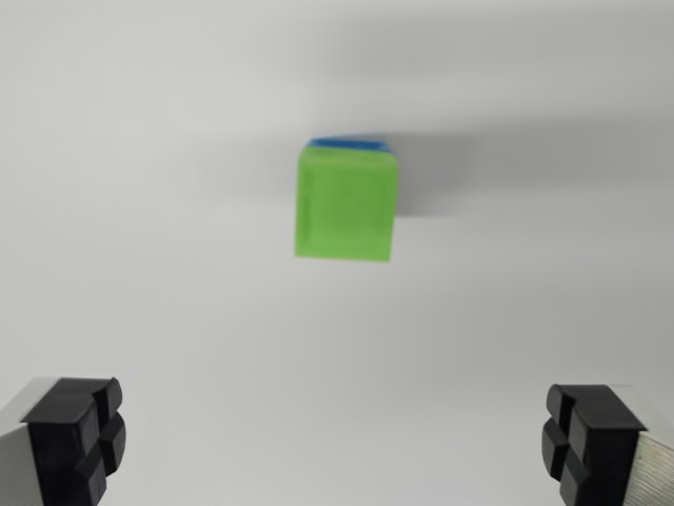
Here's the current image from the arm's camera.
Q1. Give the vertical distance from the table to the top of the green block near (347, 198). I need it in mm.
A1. ~106 mm

